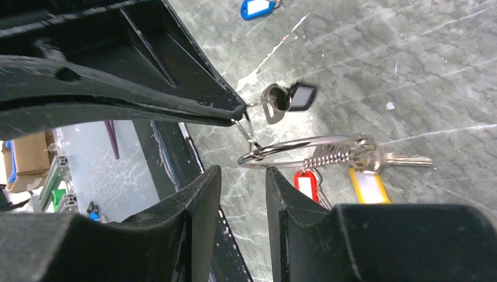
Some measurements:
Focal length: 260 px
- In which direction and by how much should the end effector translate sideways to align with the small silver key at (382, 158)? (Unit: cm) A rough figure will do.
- Probably 11 centimetres to the right.
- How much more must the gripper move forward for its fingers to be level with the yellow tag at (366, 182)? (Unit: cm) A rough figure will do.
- 3 centimetres from the fingertips.
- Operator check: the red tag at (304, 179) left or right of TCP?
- Right, as far as I can tell.
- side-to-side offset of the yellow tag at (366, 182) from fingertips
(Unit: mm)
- Something like 100 millimetres to the right.
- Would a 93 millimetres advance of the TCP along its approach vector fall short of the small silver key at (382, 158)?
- No
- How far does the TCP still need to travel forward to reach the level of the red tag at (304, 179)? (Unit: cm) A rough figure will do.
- 5 centimetres from the fingertips.
